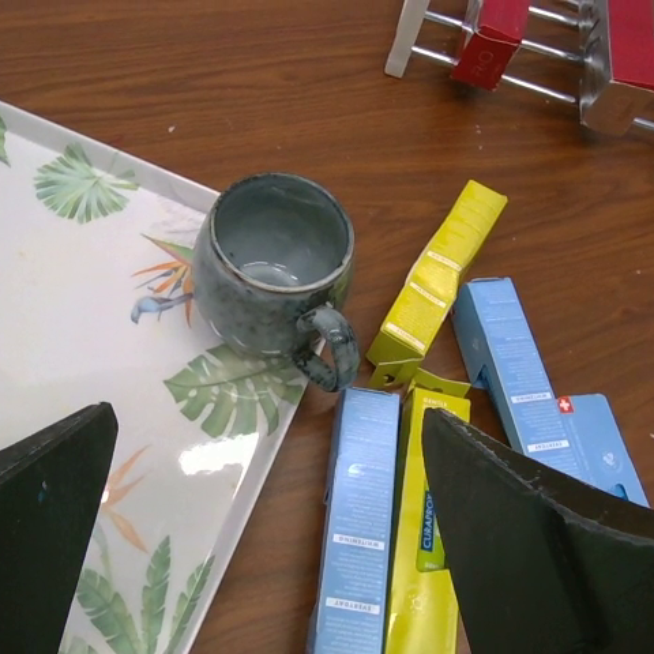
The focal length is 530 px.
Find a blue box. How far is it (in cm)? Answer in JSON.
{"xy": [349, 613], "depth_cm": 25.8}
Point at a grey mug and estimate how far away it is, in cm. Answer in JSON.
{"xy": [274, 251], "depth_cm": 35.5}
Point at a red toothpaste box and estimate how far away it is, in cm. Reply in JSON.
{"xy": [621, 81], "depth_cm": 41.9}
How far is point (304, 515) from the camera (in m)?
0.311
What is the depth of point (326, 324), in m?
0.277
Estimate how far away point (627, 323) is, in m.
0.405
